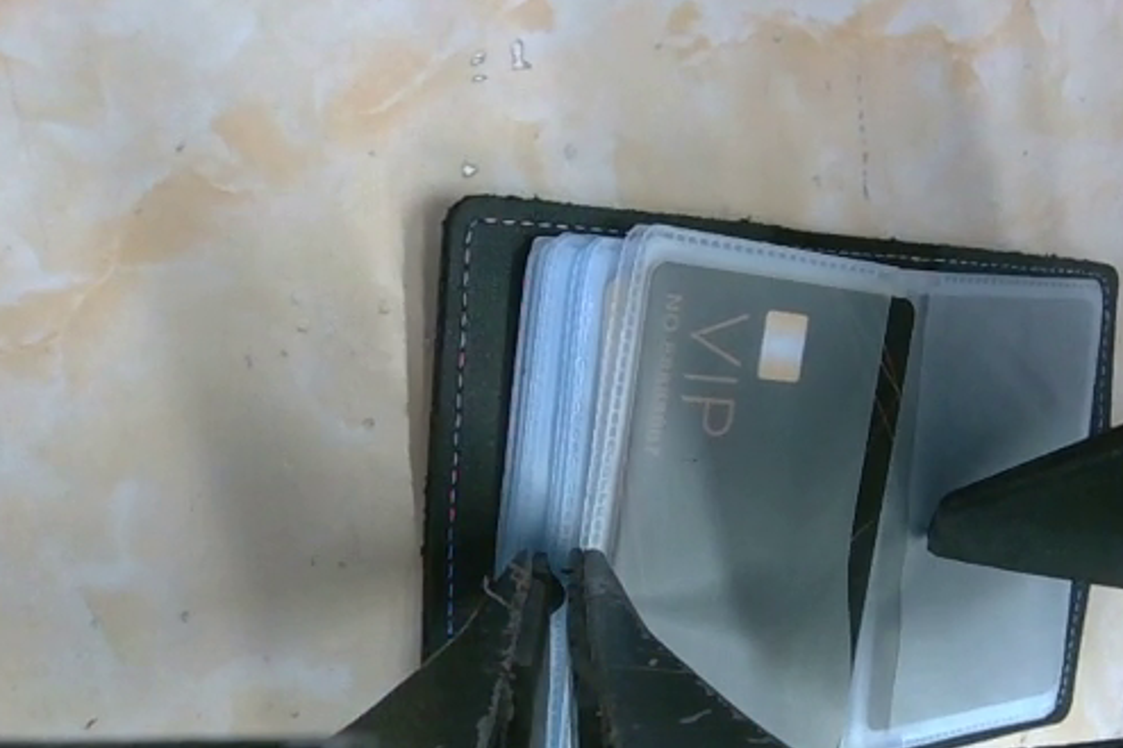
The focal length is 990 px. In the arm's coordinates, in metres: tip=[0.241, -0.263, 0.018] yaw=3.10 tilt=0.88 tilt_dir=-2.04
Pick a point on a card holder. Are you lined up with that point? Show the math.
Card holder: pixel (480, 426)
Going straight down, the gripper lands at: (527, 562)
Gap right in the picture ≈ -0.010 m
Gap up in the picture ≈ 0.023 m
Picture right, in the arm's axes = (cos(yaw), sin(yaw)) = (cos(3.10), sin(3.10)) = (-0.999, 0.042)
Picture up, in the arm's axes = (-sin(yaw), cos(yaw)) = (-0.042, -0.999)
Move = gap right · picture right + gap up · picture up = -0.010 · (-0.999, 0.042) + 0.023 · (-0.042, -0.999) = (0.009, -0.023) m
Target = tip + move = (0.241, -0.263) + (0.009, -0.023) = (0.250, -0.286) m
Distance to move = √(0.009² + (-0.023)²) = 0.025 m
Lined up (within 0.02 m)? 0.025 ≥ 0.02, so no
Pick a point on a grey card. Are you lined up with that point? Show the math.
Grey card: pixel (746, 471)
Going straight down, the gripper lands at: (527, 562)
Gap right in the picture ≈ 0.039 m
Gap up in the picture ≈ 0.013 m
Picture right, in the arm's axes = (cos(yaw), sin(yaw)) = (cos(3.10), sin(3.10)) = (-0.999, 0.042)
Picture up, in the arm's axes = (-sin(yaw), cos(yaw)) = (-0.042, -0.999)
Move = gap right · picture right + gap up · picture up = 0.039 · (-0.999, 0.042) + 0.013 · (-0.042, -0.999) = (-0.040, -0.011) m
Target = tip + move = (0.241, -0.263) + (-0.040, -0.011) = (0.201, -0.274) m
Distance to move = √((-0.040)² + (-0.011)²) = 0.041 m
Lined up (within 0.02 m)? 0.041 ≥ 0.02, so no
